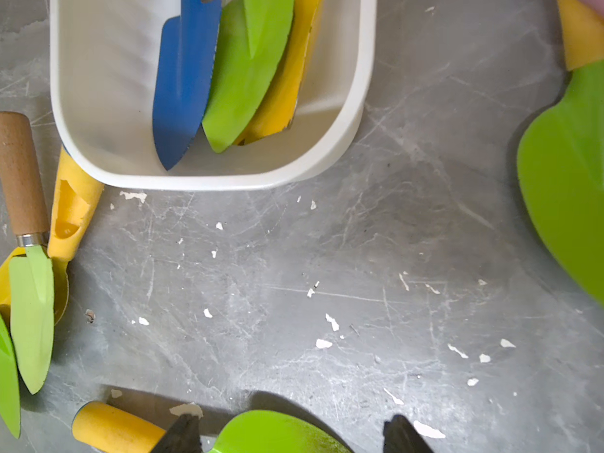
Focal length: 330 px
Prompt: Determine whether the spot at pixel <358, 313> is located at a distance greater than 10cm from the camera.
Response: yep

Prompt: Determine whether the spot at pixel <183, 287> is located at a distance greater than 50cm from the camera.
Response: nope

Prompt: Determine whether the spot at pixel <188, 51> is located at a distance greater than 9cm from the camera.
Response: yep

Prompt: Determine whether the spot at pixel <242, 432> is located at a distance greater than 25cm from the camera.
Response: nope

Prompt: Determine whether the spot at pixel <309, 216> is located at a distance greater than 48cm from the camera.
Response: nope

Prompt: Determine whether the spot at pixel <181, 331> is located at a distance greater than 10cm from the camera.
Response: yep

